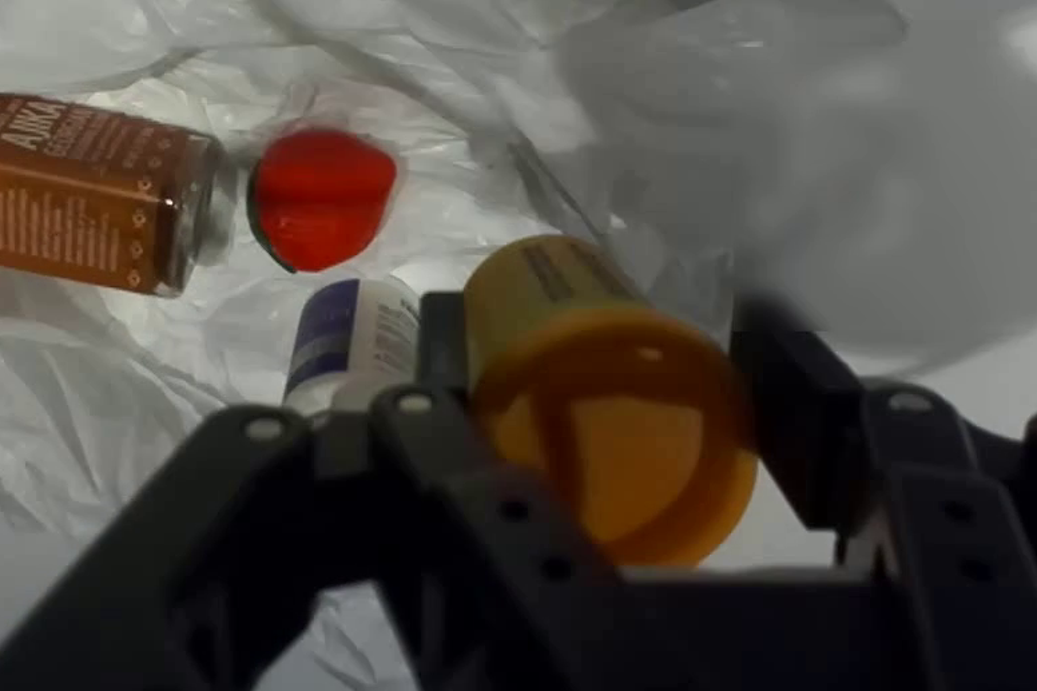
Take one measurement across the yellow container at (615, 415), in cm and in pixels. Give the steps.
Physical size ≈ 6.1 cm
Edge pixels: (473, 275), (738, 522)
Size in pixels = √((738 - 473)² + (522 - 275)²) = 362 px
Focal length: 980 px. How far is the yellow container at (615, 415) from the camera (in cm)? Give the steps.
Depth = focal length · physical size / size in pixels = 980 · 6.1 / 362 = 16.5 cm
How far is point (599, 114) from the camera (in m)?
0.25
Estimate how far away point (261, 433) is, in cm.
11.5
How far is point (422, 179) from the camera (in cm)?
32.5
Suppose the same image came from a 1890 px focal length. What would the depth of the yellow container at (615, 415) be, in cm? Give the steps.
Depth = focal length · physical size / size in pixels = 1890 · 6.1 / 362 = 31.8 cm
